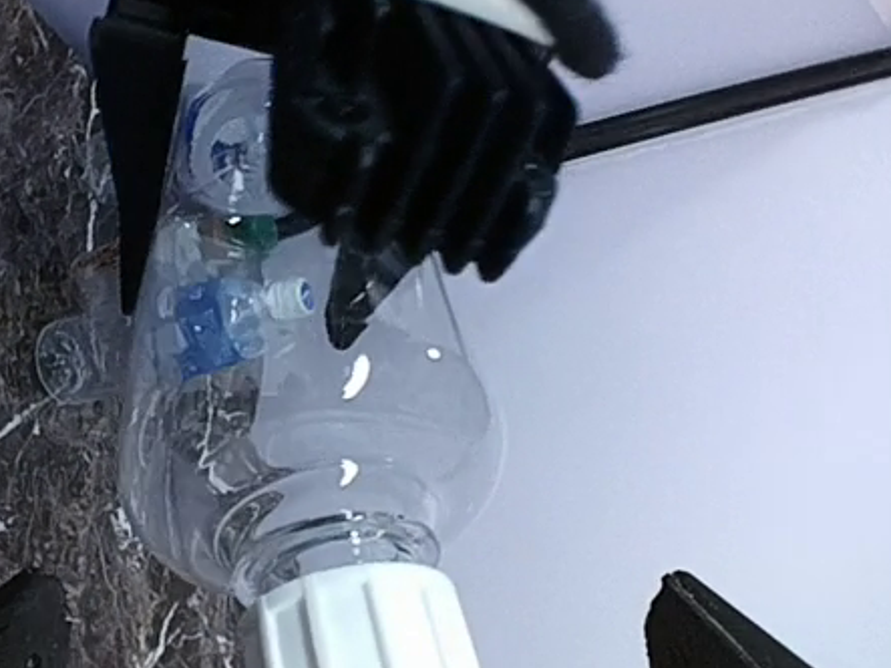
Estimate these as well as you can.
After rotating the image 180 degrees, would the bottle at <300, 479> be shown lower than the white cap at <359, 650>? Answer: yes
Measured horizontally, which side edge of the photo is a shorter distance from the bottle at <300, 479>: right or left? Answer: left
